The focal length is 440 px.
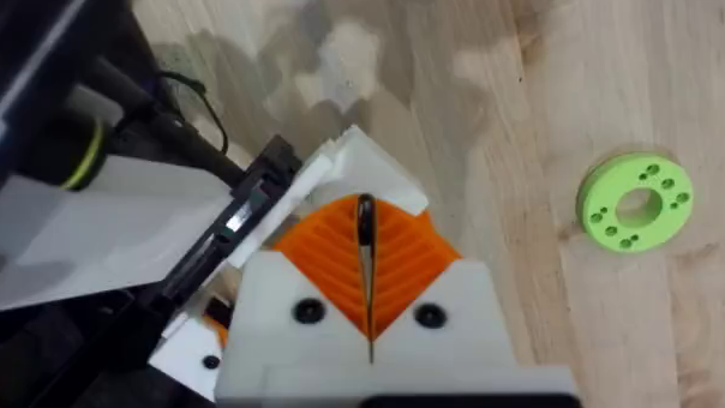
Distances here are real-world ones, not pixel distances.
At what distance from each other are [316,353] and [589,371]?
0.450 meters

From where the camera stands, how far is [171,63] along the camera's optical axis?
0.368m

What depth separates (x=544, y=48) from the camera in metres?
0.345

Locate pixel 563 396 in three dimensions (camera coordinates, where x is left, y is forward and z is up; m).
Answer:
(-0.045, 0.098, -0.043)

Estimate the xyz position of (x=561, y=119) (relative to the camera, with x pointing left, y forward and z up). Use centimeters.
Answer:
(-16.5, 36.5, 7.1)

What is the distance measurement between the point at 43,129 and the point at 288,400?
7.8 cm

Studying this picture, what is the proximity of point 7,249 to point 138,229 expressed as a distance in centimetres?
4.5

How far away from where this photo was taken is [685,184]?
0.359 metres

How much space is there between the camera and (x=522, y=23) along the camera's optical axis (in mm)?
339

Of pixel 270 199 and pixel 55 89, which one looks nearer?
pixel 55 89

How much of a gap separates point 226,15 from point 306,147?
12.3cm

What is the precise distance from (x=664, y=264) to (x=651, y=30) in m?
0.213

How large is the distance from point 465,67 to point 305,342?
0.296 metres

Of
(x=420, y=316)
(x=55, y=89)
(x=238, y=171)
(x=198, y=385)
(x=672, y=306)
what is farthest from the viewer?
(x=672, y=306)

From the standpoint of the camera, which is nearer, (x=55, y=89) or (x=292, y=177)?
(x=55, y=89)

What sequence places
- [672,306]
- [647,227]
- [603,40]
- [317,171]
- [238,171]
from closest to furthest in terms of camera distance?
1. [317,171]
2. [238,171]
3. [603,40]
4. [647,227]
5. [672,306]

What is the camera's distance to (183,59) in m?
0.366

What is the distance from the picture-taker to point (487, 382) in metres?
0.104

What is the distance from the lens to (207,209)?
0.189 meters

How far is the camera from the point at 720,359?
446mm

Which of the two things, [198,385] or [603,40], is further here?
[603,40]

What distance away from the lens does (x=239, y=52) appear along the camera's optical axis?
1.184 ft

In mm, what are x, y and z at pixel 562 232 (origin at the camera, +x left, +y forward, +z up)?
(-184, 403, -26)
